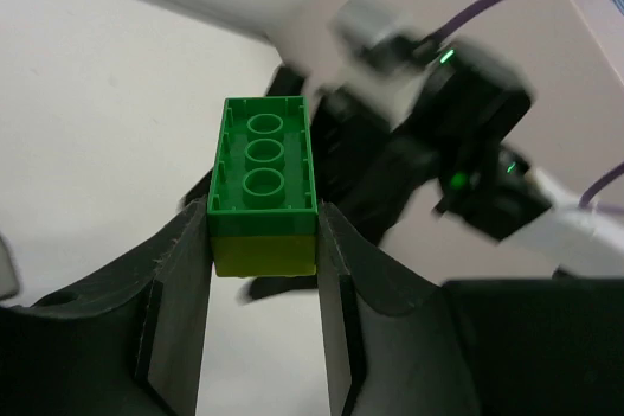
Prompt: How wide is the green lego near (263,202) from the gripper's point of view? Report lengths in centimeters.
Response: 3.0 cm

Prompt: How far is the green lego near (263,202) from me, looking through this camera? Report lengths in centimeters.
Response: 13.3 cm

